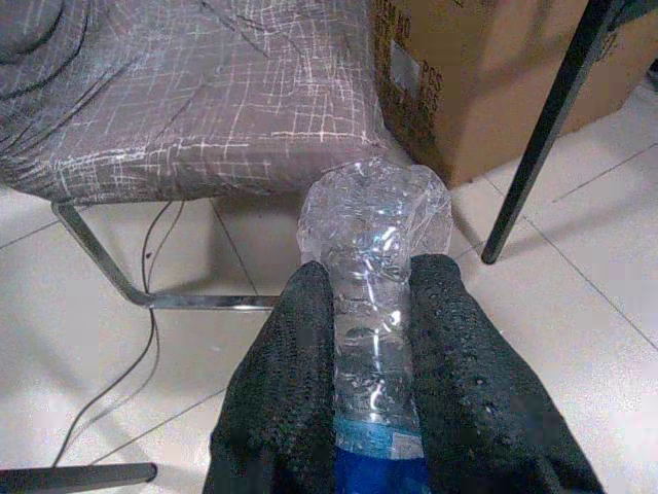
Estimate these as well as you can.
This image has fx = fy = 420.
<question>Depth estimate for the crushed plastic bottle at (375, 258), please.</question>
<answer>approximately 10.0 centimeters</answer>
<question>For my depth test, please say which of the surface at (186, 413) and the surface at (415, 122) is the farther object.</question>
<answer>the surface at (415, 122)</answer>
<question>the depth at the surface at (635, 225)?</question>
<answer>approximately 80.3 centimeters</answer>
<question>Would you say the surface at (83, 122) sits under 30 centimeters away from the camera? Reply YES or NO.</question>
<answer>NO</answer>
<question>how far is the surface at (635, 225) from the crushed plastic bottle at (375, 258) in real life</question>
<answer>approximately 90.0 centimeters</answer>
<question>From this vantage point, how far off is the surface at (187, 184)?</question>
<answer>approximately 44.6 centimeters</answer>
